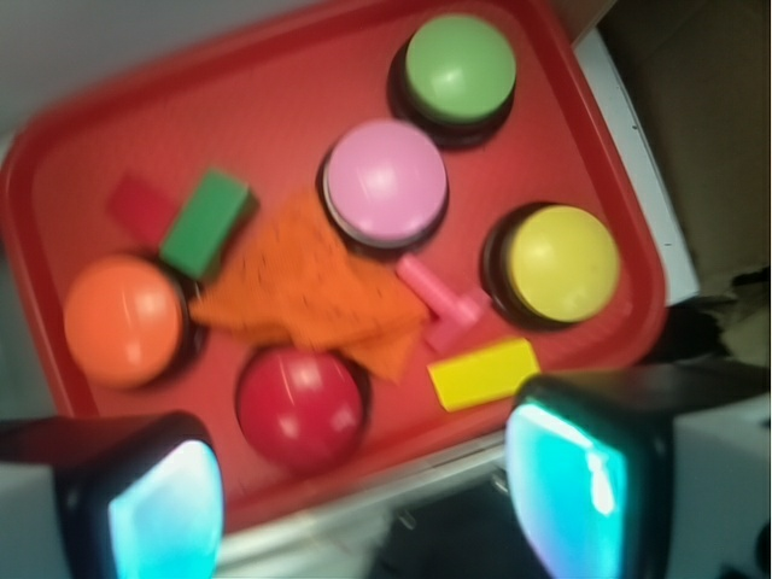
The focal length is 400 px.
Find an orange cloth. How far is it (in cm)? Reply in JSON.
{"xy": [308, 291], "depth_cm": 23.1}
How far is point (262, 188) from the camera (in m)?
0.26
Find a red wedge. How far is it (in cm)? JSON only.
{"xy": [140, 208], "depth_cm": 25.0}
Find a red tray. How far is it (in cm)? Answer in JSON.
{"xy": [578, 145], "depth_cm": 27.5}
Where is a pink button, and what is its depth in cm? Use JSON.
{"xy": [386, 183], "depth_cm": 23.0}
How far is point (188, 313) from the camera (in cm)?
23.8
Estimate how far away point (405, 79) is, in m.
0.24
